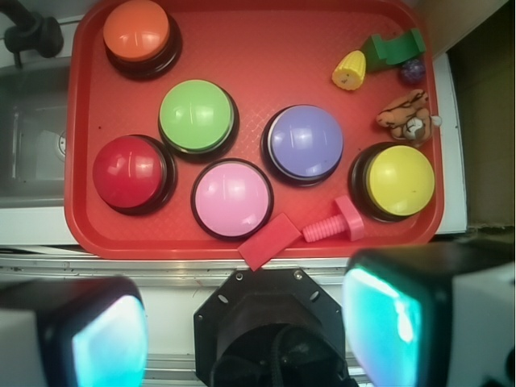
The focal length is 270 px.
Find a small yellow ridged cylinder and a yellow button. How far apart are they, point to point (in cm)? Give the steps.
Small yellow ridged cylinder: at (348, 70), depth ~ 26.8 cm
Yellow button: at (399, 180), depth ~ 25.3 cm
Gap across the image ~ 12.2 cm
Depth gap = 26.8 - 25.3 = 1.5 cm
Distance = sqrt(gap across the image**2 + depth gap**2) = sqrt(12.2**2 + 1.5**2) = 12.3 cm
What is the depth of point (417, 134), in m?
0.26
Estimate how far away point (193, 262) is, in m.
0.28
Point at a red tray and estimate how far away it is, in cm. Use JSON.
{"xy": [266, 56], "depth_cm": 29.5}
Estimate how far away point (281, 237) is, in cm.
26.2
